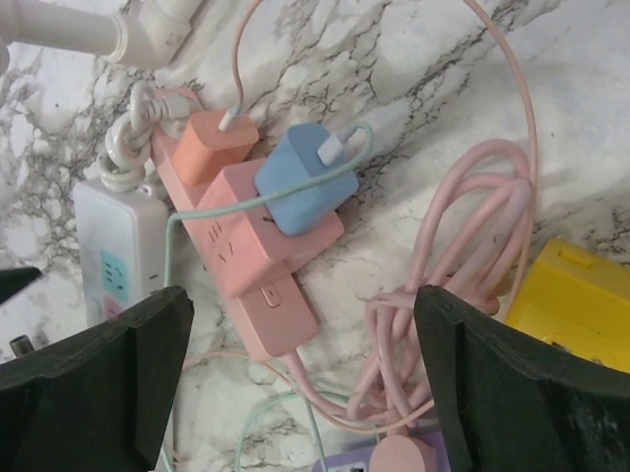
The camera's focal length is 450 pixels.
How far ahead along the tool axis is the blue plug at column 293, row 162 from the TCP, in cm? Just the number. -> 8.9
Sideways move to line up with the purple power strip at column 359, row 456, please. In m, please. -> right 0.030
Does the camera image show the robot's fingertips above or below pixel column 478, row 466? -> Above
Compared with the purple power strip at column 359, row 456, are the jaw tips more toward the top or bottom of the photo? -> Top
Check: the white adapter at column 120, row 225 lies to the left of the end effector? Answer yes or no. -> Yes
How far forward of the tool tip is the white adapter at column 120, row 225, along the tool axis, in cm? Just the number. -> 12.4
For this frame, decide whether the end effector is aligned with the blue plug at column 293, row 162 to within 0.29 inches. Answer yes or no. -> No
